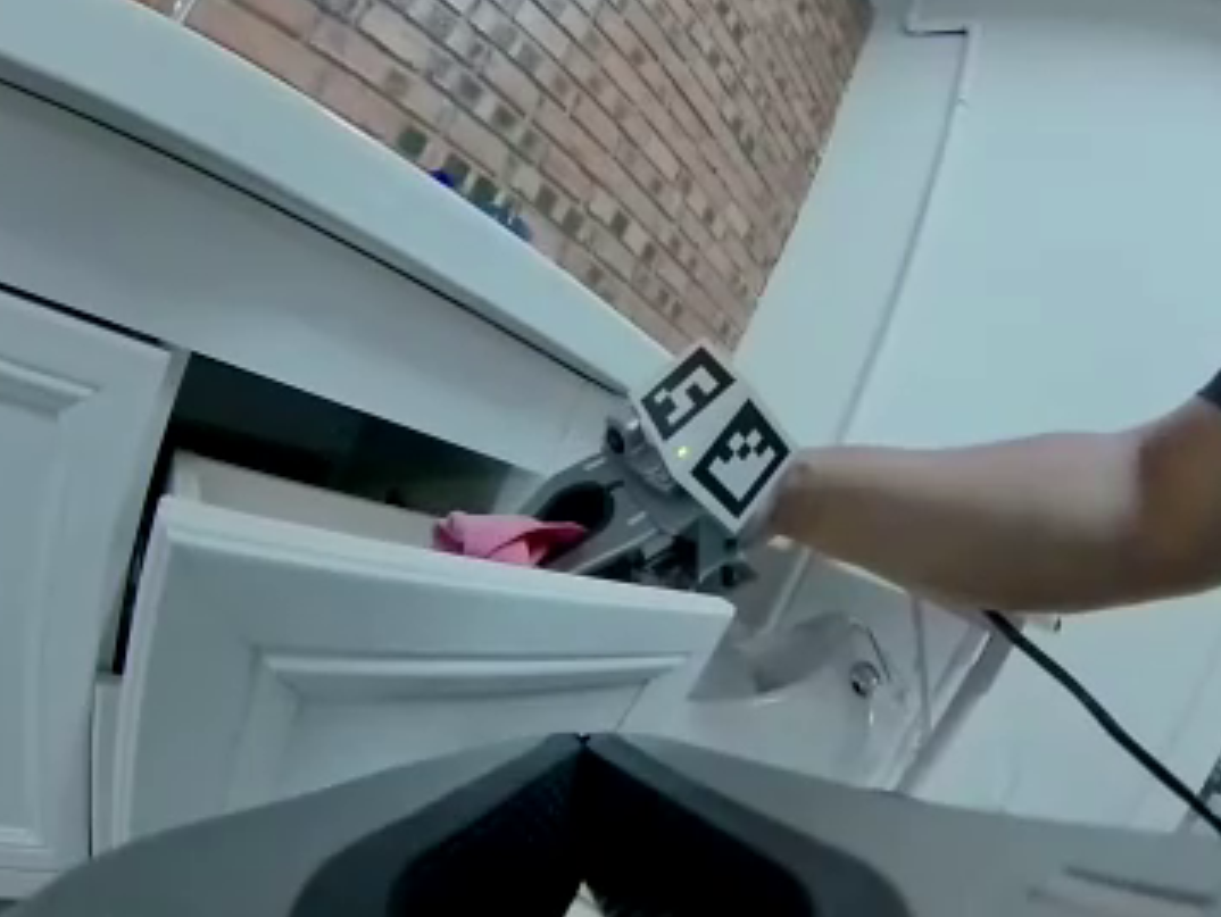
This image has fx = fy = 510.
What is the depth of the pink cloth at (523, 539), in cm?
29.2
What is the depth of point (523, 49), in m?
0.714
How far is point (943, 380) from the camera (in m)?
0.996
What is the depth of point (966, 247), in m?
1.003
